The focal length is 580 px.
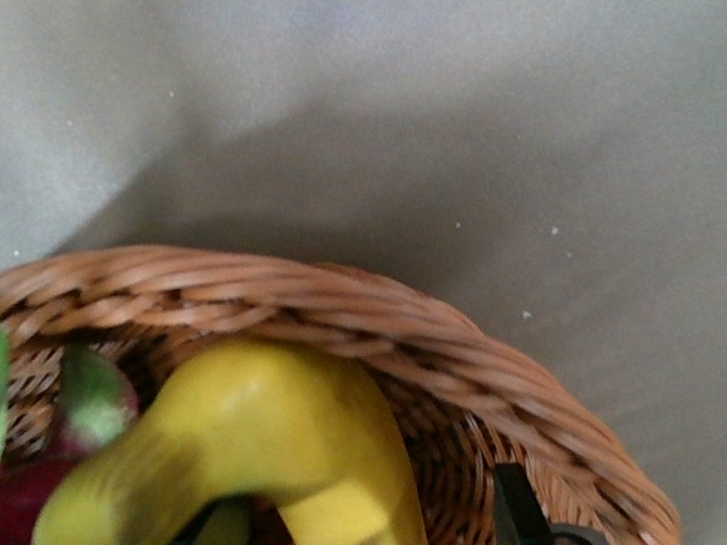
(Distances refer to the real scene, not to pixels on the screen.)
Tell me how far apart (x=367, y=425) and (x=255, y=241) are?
2.81 inches

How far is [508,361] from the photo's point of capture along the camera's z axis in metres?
0.120

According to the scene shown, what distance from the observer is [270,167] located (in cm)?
17.3

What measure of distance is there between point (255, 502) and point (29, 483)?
5.7 centimetres

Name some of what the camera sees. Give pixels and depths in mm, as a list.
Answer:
- yellow banana [332,472]: 137 mm
- wicker basket [377,313]: 115 mm

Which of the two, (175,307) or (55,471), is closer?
(175,307)

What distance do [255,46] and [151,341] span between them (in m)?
0.094

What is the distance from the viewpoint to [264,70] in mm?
162

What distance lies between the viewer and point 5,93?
17.5cm

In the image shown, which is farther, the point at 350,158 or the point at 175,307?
the point at 350,158

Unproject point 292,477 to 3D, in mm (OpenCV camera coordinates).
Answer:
(-16, 46, 131)

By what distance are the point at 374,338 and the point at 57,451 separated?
0.350ft

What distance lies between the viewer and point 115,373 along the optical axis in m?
0.163

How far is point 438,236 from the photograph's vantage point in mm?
174

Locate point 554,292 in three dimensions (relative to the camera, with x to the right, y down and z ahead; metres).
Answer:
(0.060, 0.006, 0.176)

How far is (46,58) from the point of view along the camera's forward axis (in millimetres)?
169

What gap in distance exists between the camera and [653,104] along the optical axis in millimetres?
149

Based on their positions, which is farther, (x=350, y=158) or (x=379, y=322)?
(x=350, y=158)
